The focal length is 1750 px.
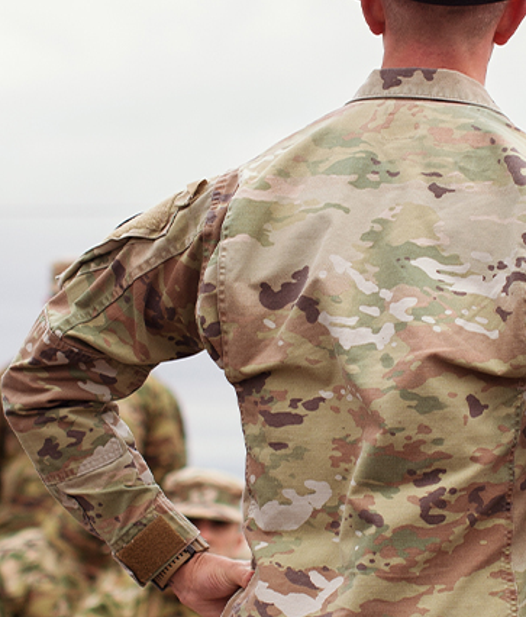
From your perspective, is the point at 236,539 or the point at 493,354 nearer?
the point at 493,354

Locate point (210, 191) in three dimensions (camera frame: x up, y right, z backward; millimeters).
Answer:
(163, -73, -2482)

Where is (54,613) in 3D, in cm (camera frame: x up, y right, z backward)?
(-106, -72, -604)

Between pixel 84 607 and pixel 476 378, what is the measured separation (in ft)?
11.1

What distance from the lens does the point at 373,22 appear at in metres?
2.54

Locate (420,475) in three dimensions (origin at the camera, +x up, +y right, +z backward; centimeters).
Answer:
(-22, 21, -226)

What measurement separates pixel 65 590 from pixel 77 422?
369 cm

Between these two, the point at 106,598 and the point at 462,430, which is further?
the point at 106,598

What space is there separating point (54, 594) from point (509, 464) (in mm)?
3980

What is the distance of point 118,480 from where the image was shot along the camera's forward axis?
2.53m

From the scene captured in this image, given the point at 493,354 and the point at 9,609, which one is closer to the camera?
the point at 493,354

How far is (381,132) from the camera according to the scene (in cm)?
242

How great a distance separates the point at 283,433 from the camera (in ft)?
7.73

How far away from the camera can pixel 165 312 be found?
2509mm

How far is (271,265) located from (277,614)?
0.47 m

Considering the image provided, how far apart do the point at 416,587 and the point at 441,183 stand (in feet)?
1.79

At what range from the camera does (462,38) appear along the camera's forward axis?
2471mm

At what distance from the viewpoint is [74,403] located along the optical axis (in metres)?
2.53

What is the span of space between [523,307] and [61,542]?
4185 millimetres

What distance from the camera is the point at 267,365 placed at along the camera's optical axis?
93.2 inches

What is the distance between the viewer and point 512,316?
2.29 metres
